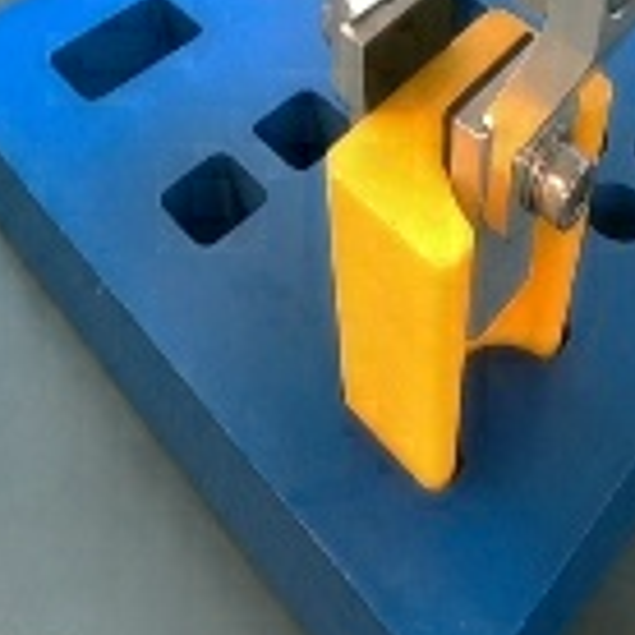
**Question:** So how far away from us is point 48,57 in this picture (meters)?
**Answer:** 0.235 meters

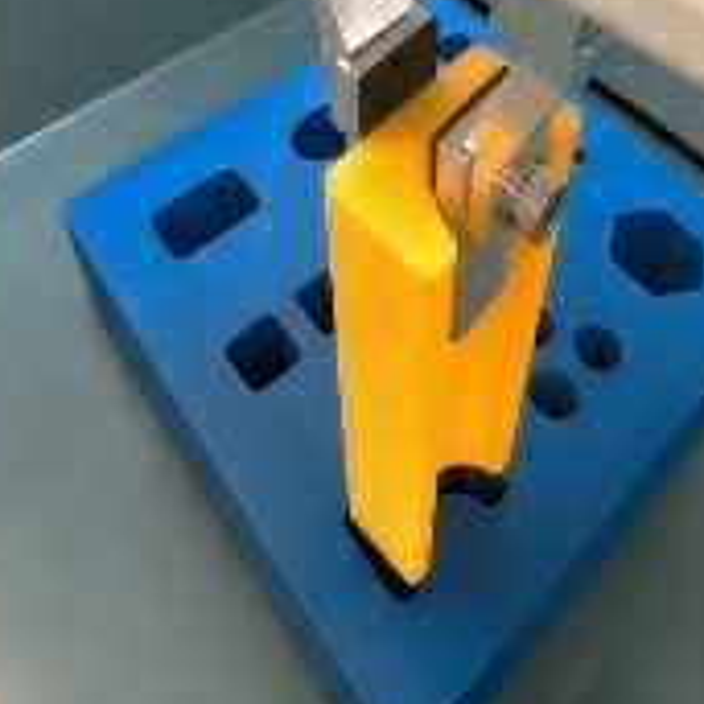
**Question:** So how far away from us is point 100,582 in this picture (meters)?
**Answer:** 0.254 meters

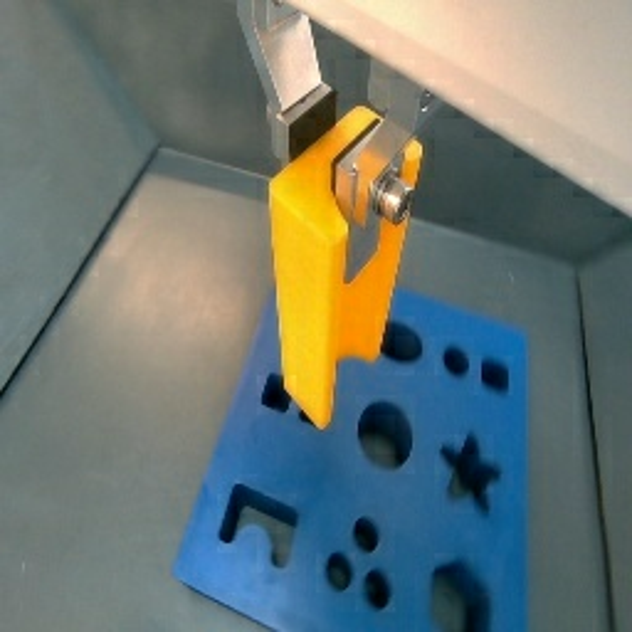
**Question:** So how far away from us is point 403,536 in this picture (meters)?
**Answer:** 0.266 meters

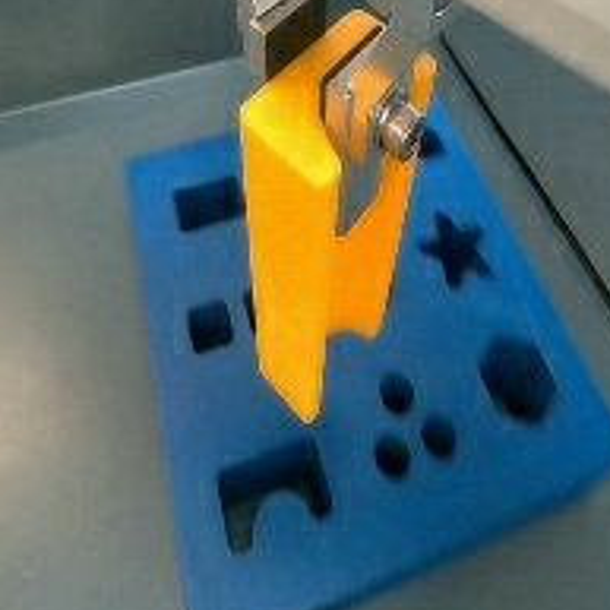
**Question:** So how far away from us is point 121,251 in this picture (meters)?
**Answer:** 0.347 meters

